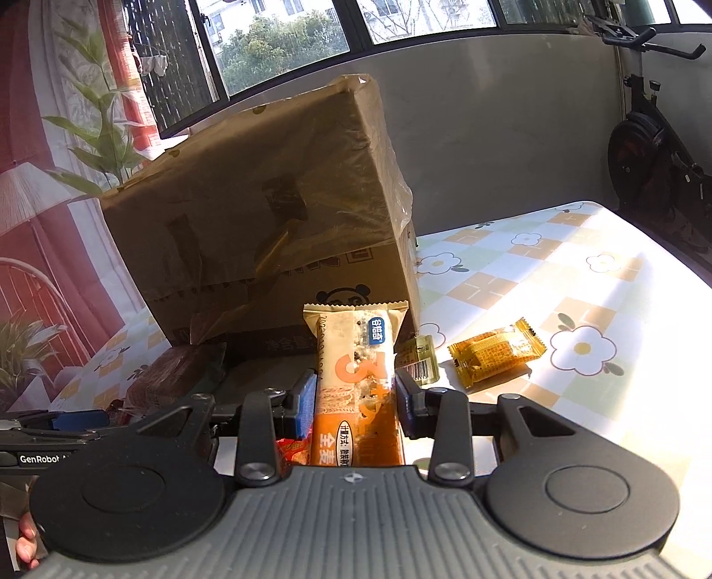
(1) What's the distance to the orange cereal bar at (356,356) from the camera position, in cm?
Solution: 13.2 cm
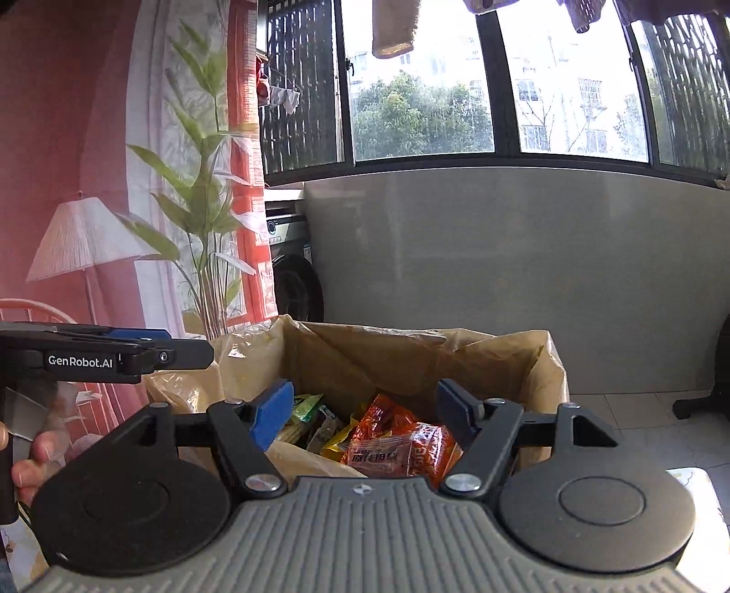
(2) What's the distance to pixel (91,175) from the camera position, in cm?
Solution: 42.3 cm
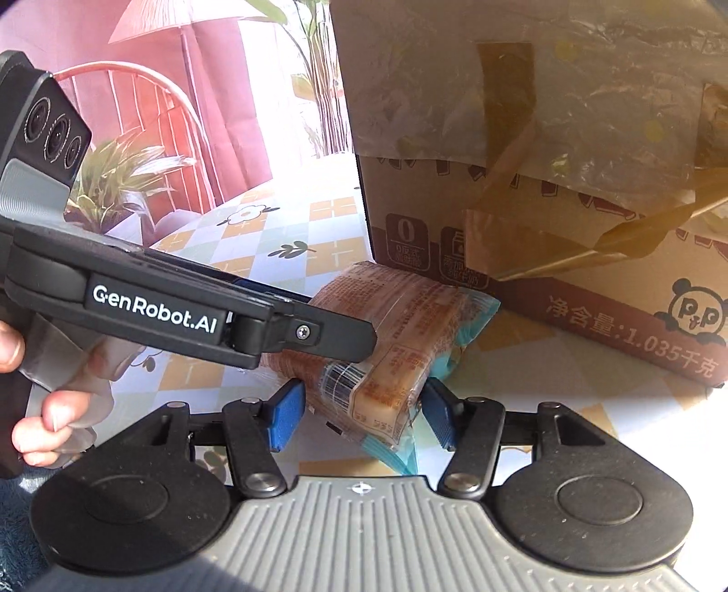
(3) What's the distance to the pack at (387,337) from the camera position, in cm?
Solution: 13.6 cm
